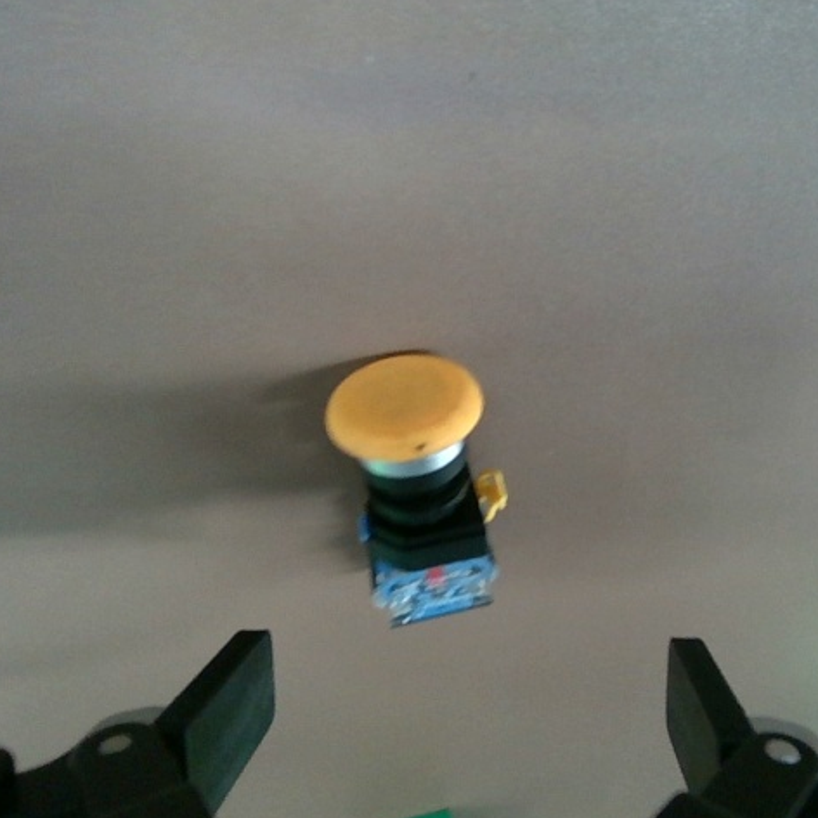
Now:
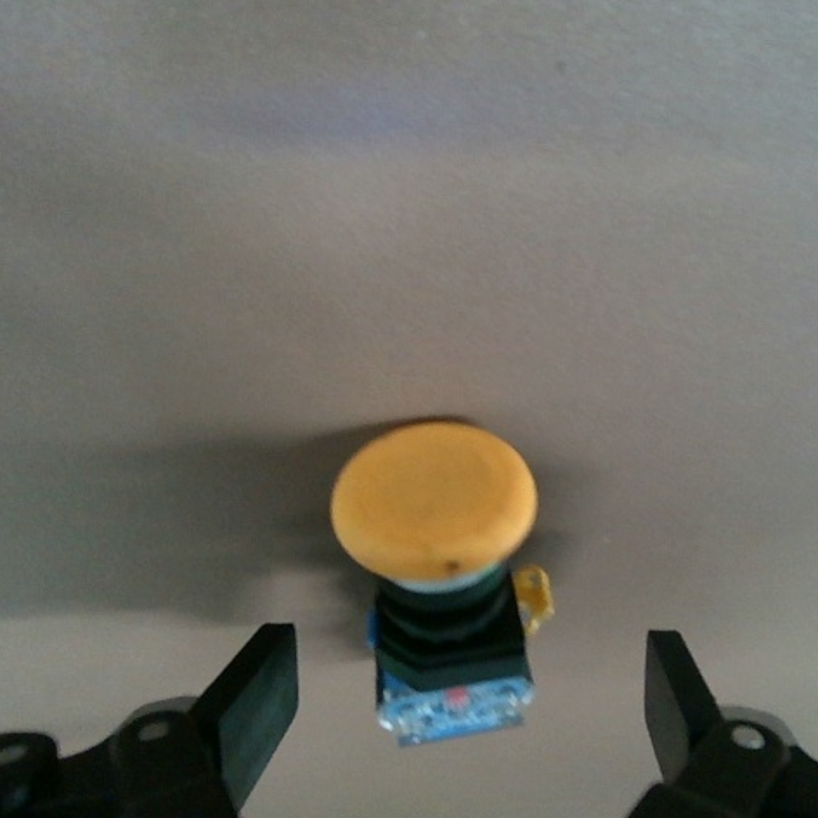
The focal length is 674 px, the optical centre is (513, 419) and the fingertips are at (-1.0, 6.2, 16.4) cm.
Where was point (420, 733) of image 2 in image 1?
[408, 614]
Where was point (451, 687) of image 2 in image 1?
[430, 567]
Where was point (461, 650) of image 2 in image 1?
[435, 531]
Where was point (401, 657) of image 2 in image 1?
[388, 542]
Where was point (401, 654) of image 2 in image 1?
[388, 539]
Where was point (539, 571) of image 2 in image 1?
[495, 472]
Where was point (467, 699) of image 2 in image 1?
[444, 579]
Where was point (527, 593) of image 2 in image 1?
[486, 490]
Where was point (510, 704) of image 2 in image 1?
[480, 583]
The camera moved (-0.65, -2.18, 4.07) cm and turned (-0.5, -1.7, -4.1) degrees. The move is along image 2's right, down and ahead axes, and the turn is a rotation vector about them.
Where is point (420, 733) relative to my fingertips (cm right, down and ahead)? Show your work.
Same point in image 1: (408, 614)
Lens distortion: small
With the camera's turn undone = (408, 614) rotated by (0.5, 1.7, 4.1) degrees = (415, 600)
Disparity in y = 600 - 733 = -133 px
Pixels from centre = 600 - 419 = 181 px
Depth = (focal length * move down - pixels from centre * move ahead) / disparity = (674 * (-2.18) - 181 * 4.07) / (-133) = (-1469.32 - 736.67) / (-133) = -2205.99 / (-133) = 16.6 cm
Right of the camera = (x - centre x) * depth / focal length = (420 - 513) * 16.6 / 674 = -2.3 cm
Down from the camera = (y - centre y) * depth / focal length = (733 - 419) * 16.6 / 674 = 7.7 cm
Offset = (right, down, depth) - fingertips = (-2.3, 7.7, 16.6) - (-1.0, 6.2, 16.4) = (-1.3, 1.5, 0.2) cm
If I closed now, would that point be between the fingertips? maybe
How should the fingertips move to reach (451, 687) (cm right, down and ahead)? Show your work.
Same point in image 1: (430, 567)
Lens distortion: small
With the camera's turn undone = (430, 567) rotated by (0.5, 1.7, 4.1) degrees = (440, 555)
Disparity in y = 555 - 687 = -132 px
Pixels from centre = 555 - 419 = 136 px
Depth = (focal length * move down - pixels from centre * move ahead) / disparity = (674 * (-2.18) - 136 * 4.07) / (-132) = (-1469.32 - 553.52) / (-132) = -2022.84 / (-132) = 15.3 cm
Right of the camera = (x - centre x) * depth / focal length = (451 - 513) * 15.3 / 674 = -1.4 cm
Down from the camera = (y - centre y) * depth / focal length = (687 - 419) * 15.3 / 674 = 6.1 cm
Offset = (right, down, depth) - fingertips = (-1.4, 6.1, 15.3) - (-1.0, 6.2, 16.4) = (-0.4, -0.1, -1.1) cm
If I closed now, would that point be between the fingertips? yes
